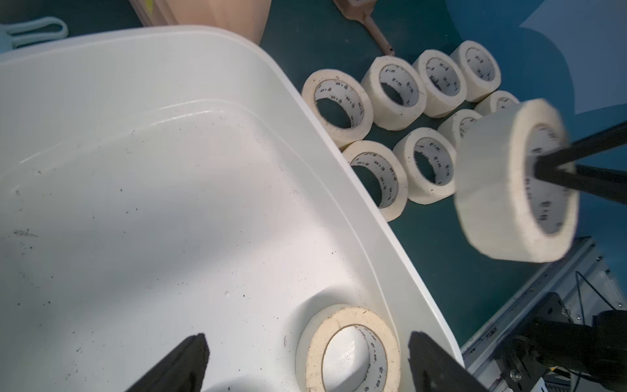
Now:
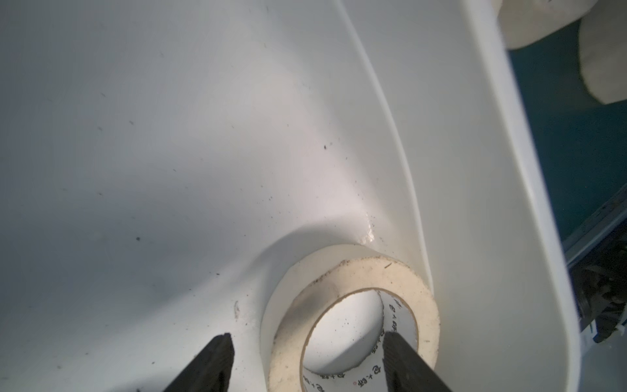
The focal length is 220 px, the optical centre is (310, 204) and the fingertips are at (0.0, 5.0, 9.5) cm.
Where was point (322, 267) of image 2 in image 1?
[331, 311]
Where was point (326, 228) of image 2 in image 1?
[333, 295]
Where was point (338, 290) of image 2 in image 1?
[340, 323]
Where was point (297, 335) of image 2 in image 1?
[320, 347]
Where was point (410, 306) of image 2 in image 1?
[379, 337]
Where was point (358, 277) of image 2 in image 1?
[349, 317]
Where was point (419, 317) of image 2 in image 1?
[386, 345]
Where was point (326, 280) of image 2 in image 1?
[333, 317]
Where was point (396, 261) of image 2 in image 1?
[369, 309]
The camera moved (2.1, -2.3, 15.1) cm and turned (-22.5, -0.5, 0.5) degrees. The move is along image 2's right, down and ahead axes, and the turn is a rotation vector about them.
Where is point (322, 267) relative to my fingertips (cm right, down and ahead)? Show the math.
Match in image 1: (331, 311)
Lens distortion: small, but non-square pixels can throw off triangulation
Depth by eye ≈ 12.2 cm
Right of the camera ≈ 0.7 cm
Down from the camera ≈ 3.2 cm
From the fingertips = (right, down, depth) − fingertips = (0.7, 3.2, 12.2) − (0.0, 5.0, 9.5) = (0.7, -1.8, 2.7) cm
Between the fingers? no
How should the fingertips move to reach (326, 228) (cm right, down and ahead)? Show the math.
Match in image 1: (333, 295)
Lens distortion: small, but non-square pixels can throw off triangulation
Depth by eye ≈ 14.8 cm
Right of the camera = (x − centre x) × depth ÷ focal length = (326 − 310) × 14.8 ÷ 220 = 1.1 cm
Down from the camera = (y − centre y) × depth ÷ focal length = (228 − 204) × 14.8 ÷ 220 = 1.6 cm
From the fingertips = (right, down, depth) − fingertips = (1.1, 1.6, 14.8) − (0.0, 5.0, 9.5) = (1.1, -3.4, 5.3) cm
Between the fingers? no
